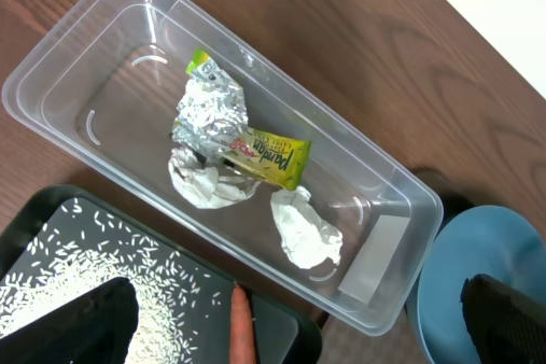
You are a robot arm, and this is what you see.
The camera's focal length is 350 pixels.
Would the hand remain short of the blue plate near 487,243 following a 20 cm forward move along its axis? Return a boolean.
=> true
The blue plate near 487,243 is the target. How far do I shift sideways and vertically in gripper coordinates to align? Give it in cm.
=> 23.7 cm right, 20.1 cm down
